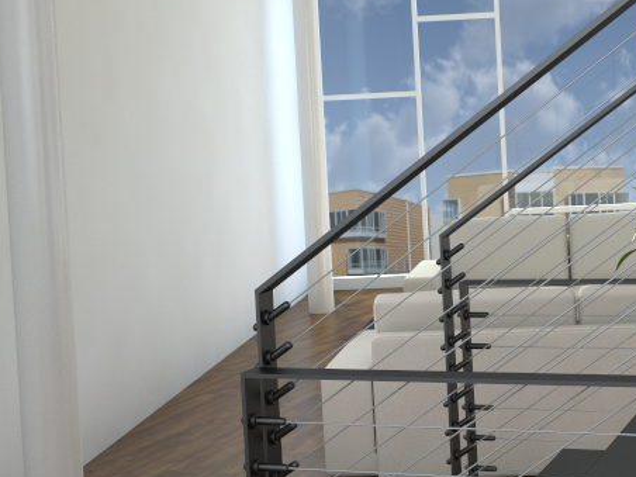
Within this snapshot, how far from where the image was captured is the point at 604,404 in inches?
147

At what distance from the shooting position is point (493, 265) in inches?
252

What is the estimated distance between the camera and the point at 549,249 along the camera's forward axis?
6381 millimetres

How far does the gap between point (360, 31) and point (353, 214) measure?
20.9 ft

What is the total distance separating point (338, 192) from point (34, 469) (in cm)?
516

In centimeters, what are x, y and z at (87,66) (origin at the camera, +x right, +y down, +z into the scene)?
(-81, -61, 451)

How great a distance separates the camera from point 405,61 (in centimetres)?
822

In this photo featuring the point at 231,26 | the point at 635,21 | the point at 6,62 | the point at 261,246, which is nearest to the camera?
the point at 6,62

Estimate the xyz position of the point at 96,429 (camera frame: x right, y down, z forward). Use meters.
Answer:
(-0.76, 0.66, 4.50)

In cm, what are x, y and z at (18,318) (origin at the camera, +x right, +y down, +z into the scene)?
(-76, 20, 336)

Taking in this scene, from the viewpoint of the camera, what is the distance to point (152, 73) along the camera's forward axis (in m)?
5.23

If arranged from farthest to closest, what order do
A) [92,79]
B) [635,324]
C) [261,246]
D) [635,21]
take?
1. [635,21]
2. [261,246]
3. [92,79]
4. [635,324]

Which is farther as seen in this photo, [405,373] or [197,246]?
[197,246]

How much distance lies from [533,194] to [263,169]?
200 centimetres

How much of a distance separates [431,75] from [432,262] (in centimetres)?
201

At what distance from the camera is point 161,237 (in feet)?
17.3

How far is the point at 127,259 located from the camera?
15.9ft

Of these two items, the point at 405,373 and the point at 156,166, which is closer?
the point at 405,373

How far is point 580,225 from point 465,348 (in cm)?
355

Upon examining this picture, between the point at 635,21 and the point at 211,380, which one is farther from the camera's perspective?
the point at 635,21

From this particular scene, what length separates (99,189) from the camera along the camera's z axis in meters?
4.59

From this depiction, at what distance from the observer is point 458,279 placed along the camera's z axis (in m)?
2.90

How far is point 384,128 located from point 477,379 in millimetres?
6476
